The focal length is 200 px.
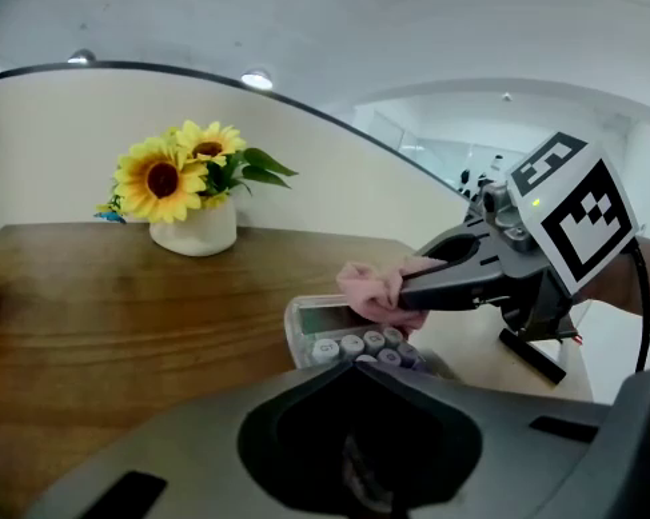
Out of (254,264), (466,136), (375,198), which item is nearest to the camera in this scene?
(254,264)

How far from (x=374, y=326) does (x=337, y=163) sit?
0.410 metres

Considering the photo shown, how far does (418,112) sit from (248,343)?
4.542 m

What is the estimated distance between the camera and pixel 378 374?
3.51 inches

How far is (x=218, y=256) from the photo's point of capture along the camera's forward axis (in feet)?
0.877

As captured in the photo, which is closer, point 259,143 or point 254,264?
point 254,264

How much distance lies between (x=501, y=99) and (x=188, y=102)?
3998 mm

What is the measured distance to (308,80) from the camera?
3075 millimetres

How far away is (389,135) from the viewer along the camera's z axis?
3464 millimetres

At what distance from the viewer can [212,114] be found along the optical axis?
0.294 m

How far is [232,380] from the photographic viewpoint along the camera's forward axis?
0.385ft

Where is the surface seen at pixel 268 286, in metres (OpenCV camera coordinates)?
(-0.066, 0.031, 0.233)

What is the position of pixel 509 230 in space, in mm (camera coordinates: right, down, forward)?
(125, -21, 105)

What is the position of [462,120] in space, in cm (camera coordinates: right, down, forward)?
(236.7, -251.9, 267.1)

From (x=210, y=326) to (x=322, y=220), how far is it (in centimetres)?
38.7

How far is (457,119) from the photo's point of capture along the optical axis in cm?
273.0

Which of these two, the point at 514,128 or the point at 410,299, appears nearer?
the point at 410,299

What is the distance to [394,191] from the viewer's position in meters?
0.586

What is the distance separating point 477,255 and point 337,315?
0.408ft

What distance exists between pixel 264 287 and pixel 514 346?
35.0cm

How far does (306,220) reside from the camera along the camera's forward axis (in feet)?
1.571

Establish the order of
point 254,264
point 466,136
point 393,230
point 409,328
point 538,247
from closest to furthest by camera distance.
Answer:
point 538,247 → point 409,328 → point 254,264 → point 393,230 → point 466,136

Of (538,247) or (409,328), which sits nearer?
(538,247)
